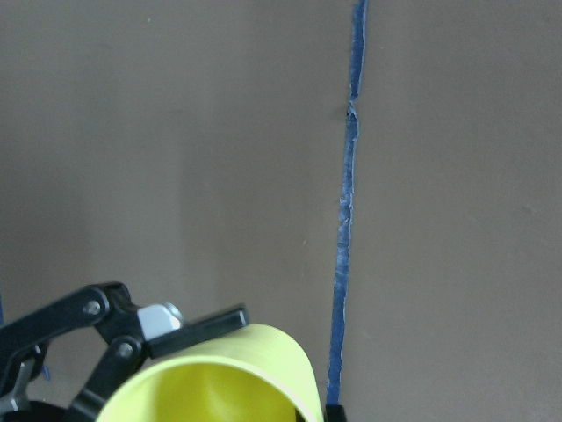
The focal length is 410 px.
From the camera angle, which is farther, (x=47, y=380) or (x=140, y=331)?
(x=47, y=380)

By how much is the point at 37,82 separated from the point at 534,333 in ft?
1.456

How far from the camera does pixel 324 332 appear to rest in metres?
0.303

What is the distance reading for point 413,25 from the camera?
0.793 ft

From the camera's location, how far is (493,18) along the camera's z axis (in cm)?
22.5

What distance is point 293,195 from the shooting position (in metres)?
0.292

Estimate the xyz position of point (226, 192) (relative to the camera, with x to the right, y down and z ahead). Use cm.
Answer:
(-4.3, -1.4, 31.4)

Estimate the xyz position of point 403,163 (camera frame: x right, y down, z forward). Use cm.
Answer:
(7.7, -2.9, 25.8)

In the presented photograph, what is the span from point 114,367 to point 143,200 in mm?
235

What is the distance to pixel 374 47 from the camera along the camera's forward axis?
25.2cm

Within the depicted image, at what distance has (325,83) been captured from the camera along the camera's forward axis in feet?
0.882

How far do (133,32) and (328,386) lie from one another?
31.4cm

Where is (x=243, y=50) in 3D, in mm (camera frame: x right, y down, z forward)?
(-27, -113, 287)

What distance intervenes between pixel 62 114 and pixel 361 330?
31.7 cm

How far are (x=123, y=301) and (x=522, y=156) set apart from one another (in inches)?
8.72

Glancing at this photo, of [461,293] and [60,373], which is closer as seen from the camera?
[461,293]

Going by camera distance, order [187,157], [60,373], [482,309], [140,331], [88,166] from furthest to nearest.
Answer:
1. [60,373]
2. [88,166]
3. [187,157]
4. [482,309]
5. [140,331]

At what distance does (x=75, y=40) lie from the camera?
34.6 centimetres

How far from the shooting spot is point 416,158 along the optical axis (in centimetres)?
25.4

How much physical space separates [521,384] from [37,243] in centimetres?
43.8

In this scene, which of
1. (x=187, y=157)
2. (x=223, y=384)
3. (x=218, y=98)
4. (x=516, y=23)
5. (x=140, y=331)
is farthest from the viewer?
(x=187, y=157)

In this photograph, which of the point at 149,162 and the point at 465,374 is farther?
the point at 149,162

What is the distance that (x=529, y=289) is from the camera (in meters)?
0.243
